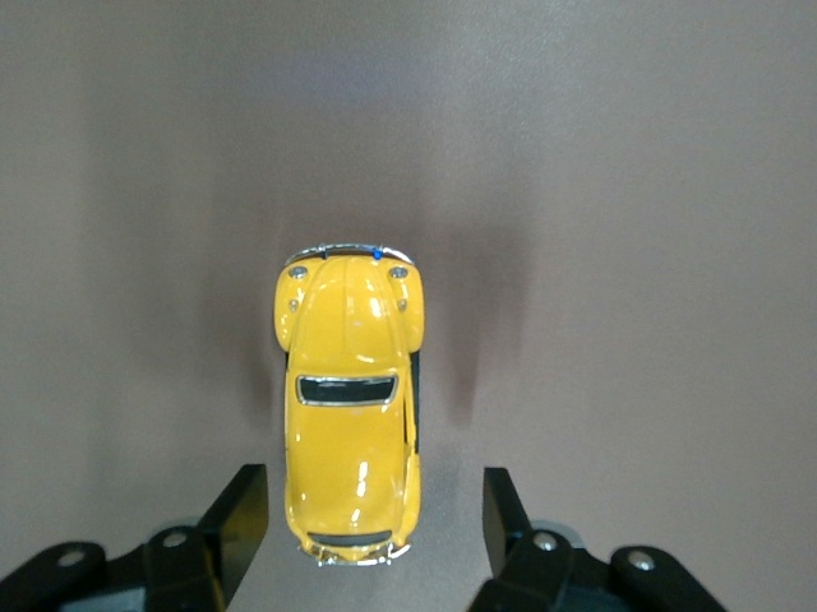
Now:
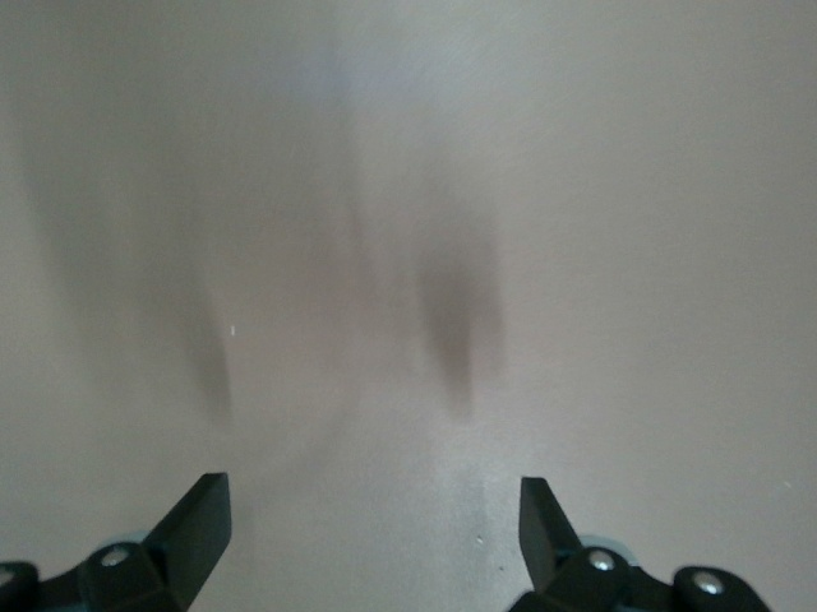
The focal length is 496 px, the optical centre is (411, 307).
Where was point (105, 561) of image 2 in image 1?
on the gripper
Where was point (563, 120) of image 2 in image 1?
[633, 525]
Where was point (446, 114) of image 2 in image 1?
[529, 502]
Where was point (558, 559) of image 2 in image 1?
on the gripper
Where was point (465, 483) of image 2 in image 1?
out of view
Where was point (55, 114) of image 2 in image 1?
[163, 436]
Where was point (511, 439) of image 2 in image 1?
out of view
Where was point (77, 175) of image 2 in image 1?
[170, 491]
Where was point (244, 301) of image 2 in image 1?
out of view
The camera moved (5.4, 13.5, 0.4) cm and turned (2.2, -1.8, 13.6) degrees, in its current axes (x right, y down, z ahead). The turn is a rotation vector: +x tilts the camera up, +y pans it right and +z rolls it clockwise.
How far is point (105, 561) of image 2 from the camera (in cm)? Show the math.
Match in image 1: it moves with the camera, so can't triangulate
Estimated depth: about 10.2 cm
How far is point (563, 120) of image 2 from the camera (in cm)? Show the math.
Match in image 1: (633, 525)
Lens distortion: small
With the camera's turn undone = (633, 525) rotated by (-2.2, 1.8, -13.6) degrees = (705, 489)
Parallax in y = 489 - 120 = 369 px
Pixels from centre = 489 - 307 = 182 px
Depth = (focal length * move down - pixels from centre * move ahead) / parallax = (496 * 13.5 - 182 * 0.4) / 369 = (6696 - 72.8) / 369 = 6623.2 / 369 = 17.9 cm
